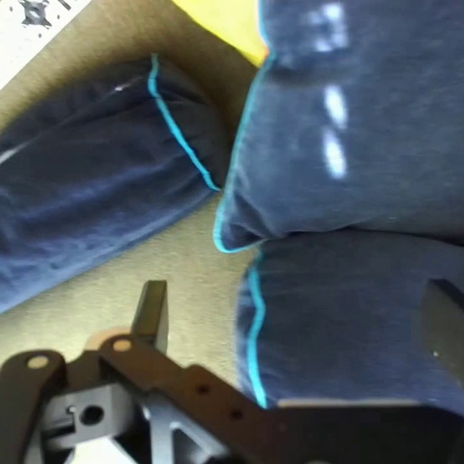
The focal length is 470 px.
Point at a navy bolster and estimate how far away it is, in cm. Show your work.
Location: (49, 200)
Edges: (5, 127), (84, 271)
Apparent size = sqrt((84 - 5)^2 + (271 - 127)^2) = 164 px
Real size ≈ 17.7 cm
Depth = focal length * real size / apparent size = 470 * 17.7 / 164 = 50.7 cm
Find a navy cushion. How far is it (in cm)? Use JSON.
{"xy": [340, 321], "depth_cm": 30.0}
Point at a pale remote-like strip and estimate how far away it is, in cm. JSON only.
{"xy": [12, 46], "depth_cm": 47.6}
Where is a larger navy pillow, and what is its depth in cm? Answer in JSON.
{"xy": [437, 129], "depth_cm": 24.2}
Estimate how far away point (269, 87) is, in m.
0.286
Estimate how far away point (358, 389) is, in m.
0.284
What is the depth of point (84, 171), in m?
0.471
